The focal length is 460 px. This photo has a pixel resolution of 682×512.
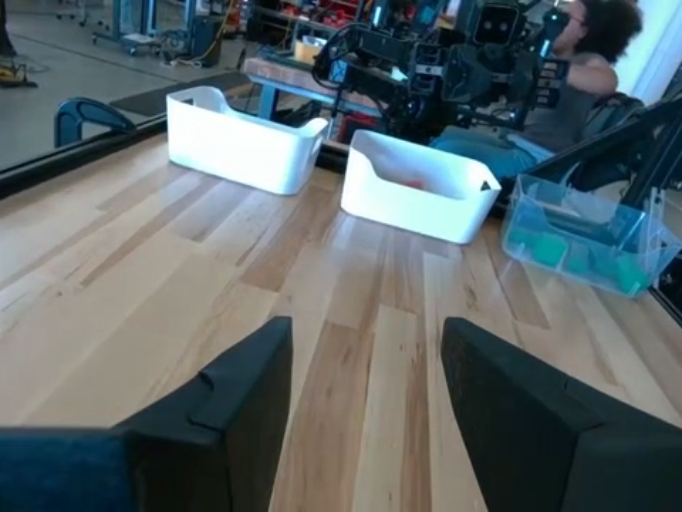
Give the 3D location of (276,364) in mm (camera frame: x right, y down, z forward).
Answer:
(-12, 20, 83)

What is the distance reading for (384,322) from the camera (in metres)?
0.401

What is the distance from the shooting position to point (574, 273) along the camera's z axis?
0.590 metres

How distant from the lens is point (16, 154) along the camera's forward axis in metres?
2.470

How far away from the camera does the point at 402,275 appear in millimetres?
483

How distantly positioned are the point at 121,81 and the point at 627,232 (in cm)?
437.7

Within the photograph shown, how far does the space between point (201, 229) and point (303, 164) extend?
0.177 meters

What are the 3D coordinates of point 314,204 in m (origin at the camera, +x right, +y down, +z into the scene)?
(-0.034, -0.066, 0.593)

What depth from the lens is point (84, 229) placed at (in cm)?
41.1

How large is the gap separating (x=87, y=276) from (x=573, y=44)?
586 millimetres

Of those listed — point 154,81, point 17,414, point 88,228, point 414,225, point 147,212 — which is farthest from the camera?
point 154,81

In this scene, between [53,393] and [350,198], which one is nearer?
[53,393]

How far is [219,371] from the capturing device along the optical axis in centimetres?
7.5

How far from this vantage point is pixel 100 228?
419 mm

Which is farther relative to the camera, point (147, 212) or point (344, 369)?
point (147, 212)

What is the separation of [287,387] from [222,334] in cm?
25.2

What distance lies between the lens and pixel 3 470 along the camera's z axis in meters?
0.034
